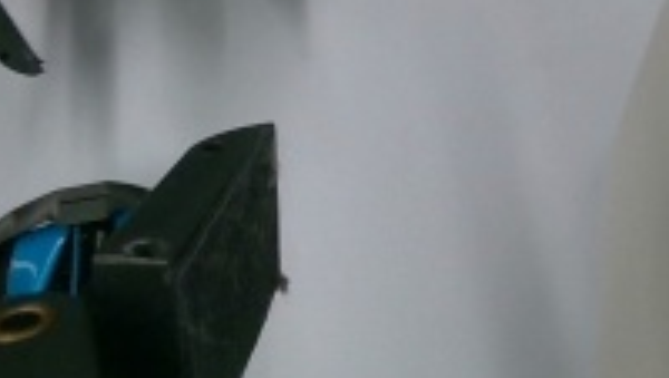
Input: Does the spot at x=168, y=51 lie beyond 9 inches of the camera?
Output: yes
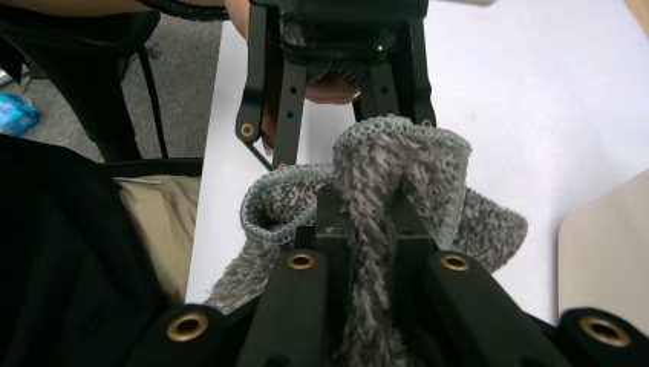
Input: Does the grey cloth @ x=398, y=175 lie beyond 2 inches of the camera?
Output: yes
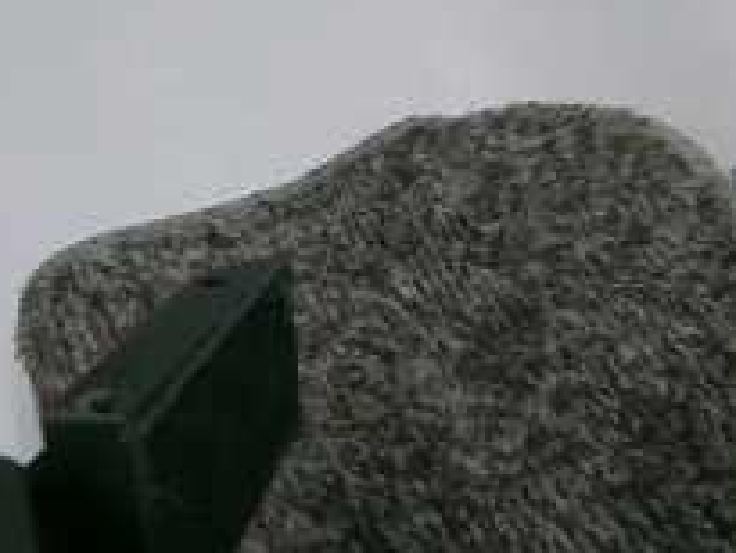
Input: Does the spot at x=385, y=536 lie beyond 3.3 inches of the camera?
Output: yes
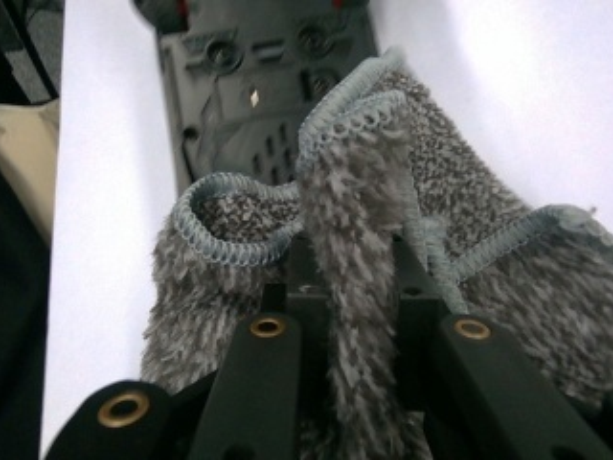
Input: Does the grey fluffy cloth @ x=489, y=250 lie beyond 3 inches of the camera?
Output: yes
